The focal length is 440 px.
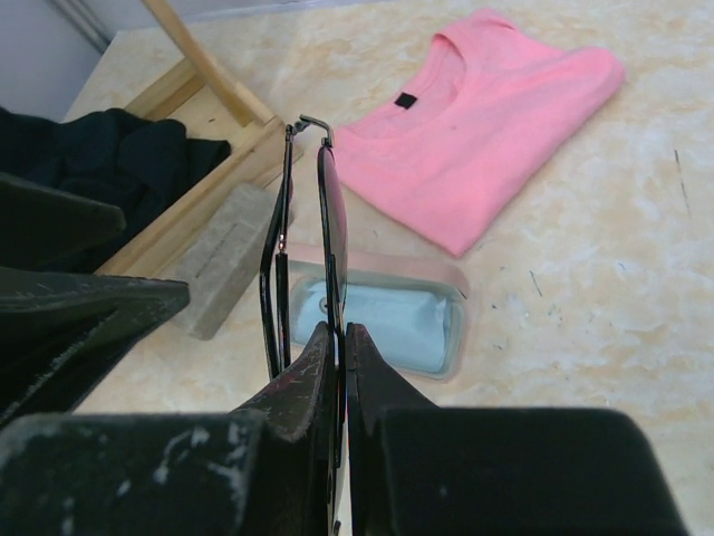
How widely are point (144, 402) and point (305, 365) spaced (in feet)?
1.295

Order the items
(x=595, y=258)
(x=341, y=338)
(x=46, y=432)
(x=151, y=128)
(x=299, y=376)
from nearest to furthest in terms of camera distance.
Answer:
(x=46, y=432)
(x=299, y=376)
(x=341, y=338)
(x=595, y=258)
(x=151, y=128)

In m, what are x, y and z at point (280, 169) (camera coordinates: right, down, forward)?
(-0.086, -0.115, 0.491)

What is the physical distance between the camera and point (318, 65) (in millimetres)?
556

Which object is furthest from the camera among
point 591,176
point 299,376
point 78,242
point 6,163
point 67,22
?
point 67,22

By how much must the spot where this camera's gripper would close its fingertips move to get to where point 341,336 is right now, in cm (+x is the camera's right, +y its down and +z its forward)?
(-0.1, -0.1, -1.9)

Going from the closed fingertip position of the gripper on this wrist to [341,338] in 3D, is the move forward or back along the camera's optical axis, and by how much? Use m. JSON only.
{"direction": "back", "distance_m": 0.020}

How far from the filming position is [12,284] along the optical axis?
0.379 feet

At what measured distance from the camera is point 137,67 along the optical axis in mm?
689

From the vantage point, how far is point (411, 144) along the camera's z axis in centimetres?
43.1

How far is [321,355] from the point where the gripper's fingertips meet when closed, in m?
0.039

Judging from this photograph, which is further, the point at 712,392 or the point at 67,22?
the point at 67,22

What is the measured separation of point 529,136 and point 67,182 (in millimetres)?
457

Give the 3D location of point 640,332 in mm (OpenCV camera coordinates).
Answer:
(210, 45, 321)

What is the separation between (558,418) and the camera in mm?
34

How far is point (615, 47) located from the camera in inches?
16.93

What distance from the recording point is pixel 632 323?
32.5 cm

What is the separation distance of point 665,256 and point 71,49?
91.0cm

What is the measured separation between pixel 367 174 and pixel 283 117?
6.60 inches

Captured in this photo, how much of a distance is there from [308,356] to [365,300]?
10.83 inches

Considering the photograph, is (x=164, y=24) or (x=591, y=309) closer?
(x=591, y=309)

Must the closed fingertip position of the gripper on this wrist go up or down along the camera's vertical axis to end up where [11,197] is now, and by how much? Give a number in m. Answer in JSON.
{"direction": "up", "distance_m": 0.048}

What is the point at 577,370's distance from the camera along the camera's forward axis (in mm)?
323

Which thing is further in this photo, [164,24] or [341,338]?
[164,24]

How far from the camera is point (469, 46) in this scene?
46.0 centimetres

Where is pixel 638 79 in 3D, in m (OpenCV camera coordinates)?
(0.266, -0.181, 0.407)

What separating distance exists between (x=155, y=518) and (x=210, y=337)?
427 mm
